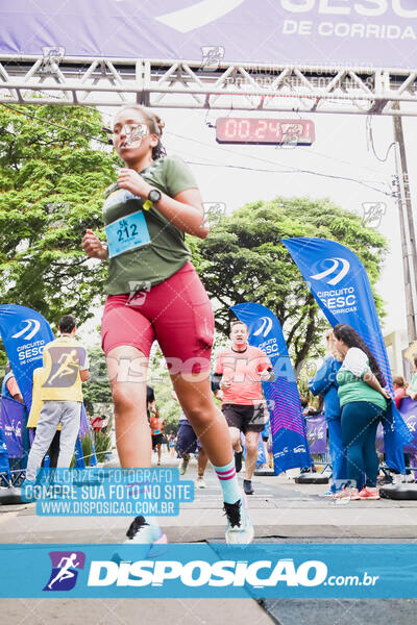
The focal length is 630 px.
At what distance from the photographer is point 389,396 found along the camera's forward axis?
17.4 feet

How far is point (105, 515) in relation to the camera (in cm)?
362

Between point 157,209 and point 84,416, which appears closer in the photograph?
point 157,209

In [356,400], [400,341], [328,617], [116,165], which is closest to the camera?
[328,617]

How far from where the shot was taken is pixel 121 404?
202 cm

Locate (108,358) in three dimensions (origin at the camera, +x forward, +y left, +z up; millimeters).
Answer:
(2076, 330, -154)

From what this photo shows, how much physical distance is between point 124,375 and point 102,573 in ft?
1.97

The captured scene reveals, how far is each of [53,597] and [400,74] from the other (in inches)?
372

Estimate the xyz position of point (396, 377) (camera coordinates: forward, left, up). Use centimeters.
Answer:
(737, -222, -77)

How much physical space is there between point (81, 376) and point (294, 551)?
3.72m

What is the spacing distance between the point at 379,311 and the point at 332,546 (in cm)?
2268

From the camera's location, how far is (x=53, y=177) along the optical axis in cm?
1571

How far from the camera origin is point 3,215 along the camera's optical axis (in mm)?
14617

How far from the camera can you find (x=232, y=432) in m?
6.00

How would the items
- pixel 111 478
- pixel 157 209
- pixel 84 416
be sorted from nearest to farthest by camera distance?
1. pixel 157 209
2. pixel 111 478
3. pixel 84 416

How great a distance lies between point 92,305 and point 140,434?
47.7 feet

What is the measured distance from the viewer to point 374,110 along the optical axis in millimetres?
9680

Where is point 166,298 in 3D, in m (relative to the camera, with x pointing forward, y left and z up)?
(2.13, 0.14, 0.05)

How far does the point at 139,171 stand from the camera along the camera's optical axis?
2.33 metres

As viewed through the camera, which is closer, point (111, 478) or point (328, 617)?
point (328, 617)

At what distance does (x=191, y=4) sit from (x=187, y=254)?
8.28m

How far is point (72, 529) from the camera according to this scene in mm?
2939

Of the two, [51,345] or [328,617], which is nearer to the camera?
[328,617]
